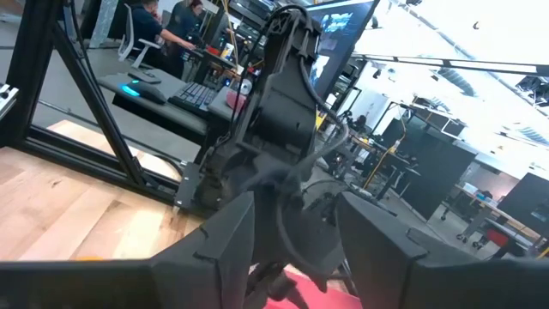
the spot at (514, 133) z-depth (feet): 15.0
the spot at (353, 93) z-depth (feet): 17.8
the spot at (515, 163) z-depth (feet): 15.0
the spot at (521, 211) z-depth (feet): 8.0
the spot at (163, 27) z-depth (feet): 10.8
the spot at (142, 291) z-depth (feet): 0.1
the spot at (372, 73) distance from viewpoint (feet): 17.4
Euclidean the spot at (142, 291)–the spot at (353, 93) (feet): 18.9
